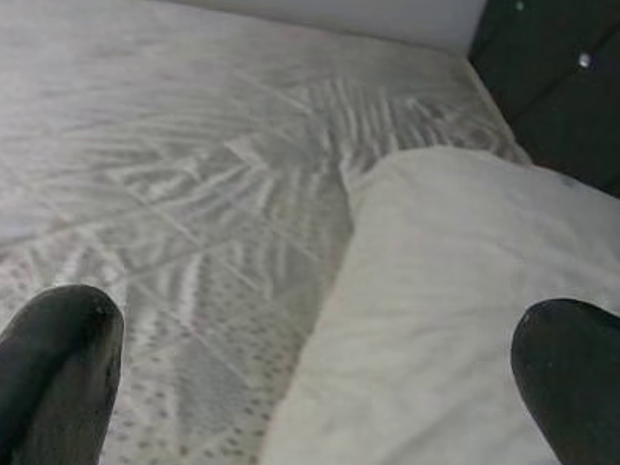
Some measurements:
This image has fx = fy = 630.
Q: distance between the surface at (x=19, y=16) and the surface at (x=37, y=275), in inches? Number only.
26.7
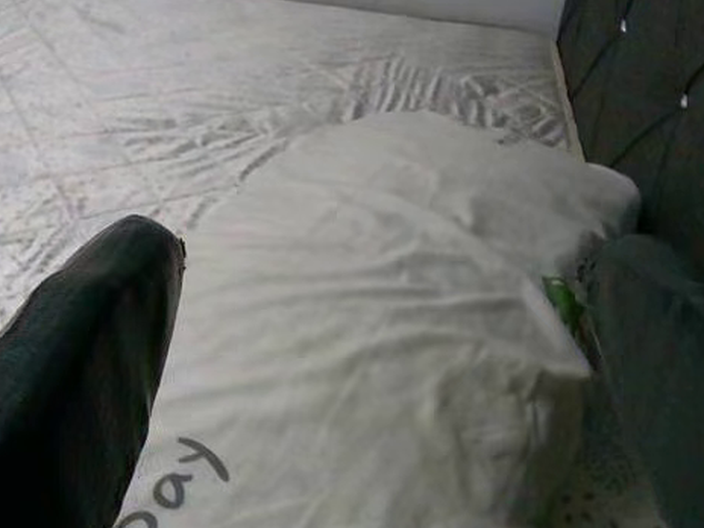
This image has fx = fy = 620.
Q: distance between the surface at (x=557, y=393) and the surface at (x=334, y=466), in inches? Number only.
5.9
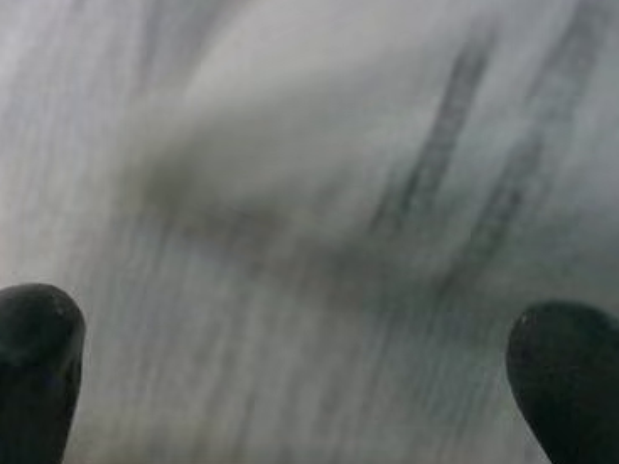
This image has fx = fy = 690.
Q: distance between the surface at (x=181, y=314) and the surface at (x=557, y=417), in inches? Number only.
9.5
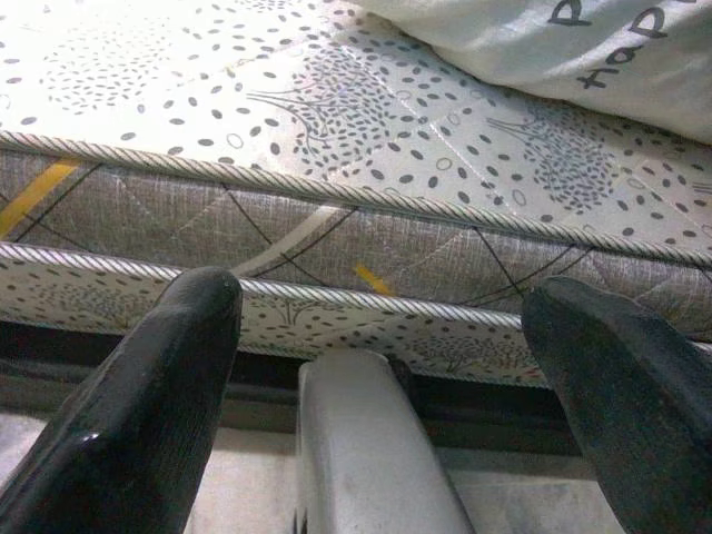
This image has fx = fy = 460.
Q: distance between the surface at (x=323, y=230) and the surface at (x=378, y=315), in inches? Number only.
3.4
